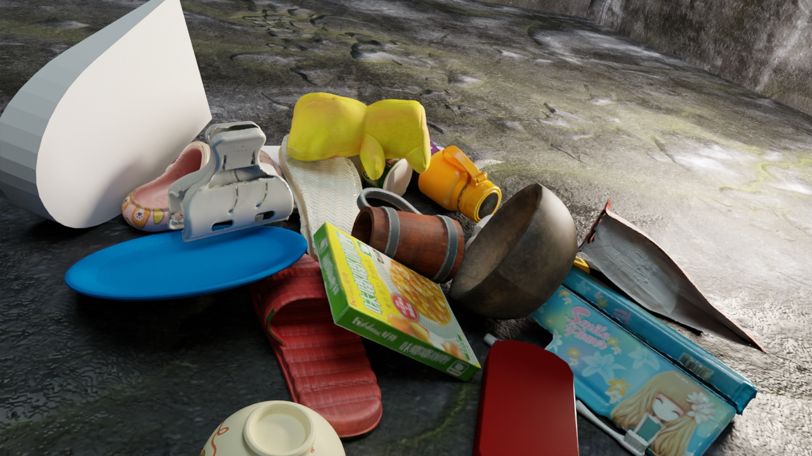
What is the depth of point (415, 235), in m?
0.642
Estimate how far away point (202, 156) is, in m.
0.844
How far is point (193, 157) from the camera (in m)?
0.658
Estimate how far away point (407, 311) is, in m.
0.561
